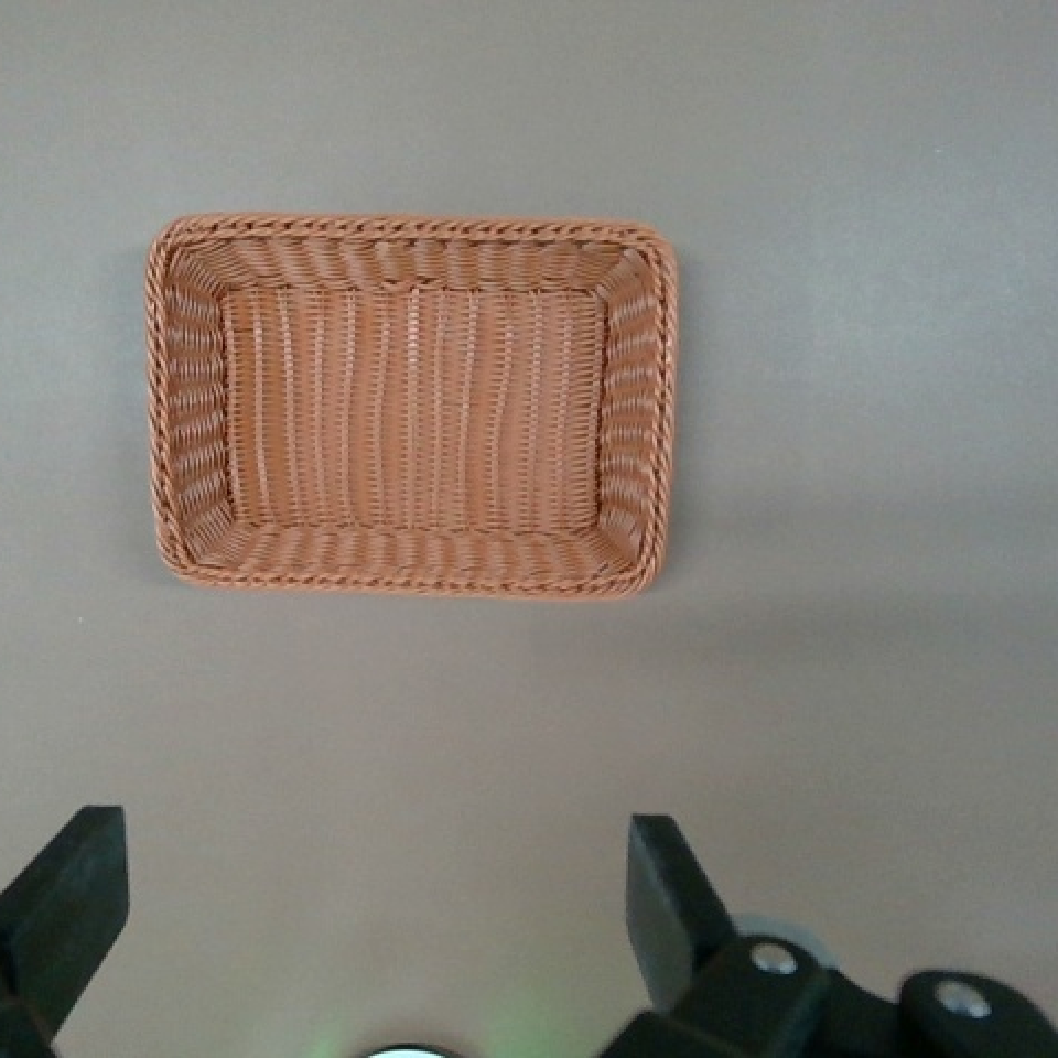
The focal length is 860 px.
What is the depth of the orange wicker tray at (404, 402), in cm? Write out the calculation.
Real size ≈ 34.3 cm
Edge pixels: (150, 399), (672, 411)
Apparent size = √((672 - 150)² + (411 - 399)²) = 522 px
Distance = focal length × real size / apparent size = 860 × 34.3 / 522 = 56.5 cm
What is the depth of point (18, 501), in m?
0.641
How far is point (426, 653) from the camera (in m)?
0.649
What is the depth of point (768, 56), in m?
0.575
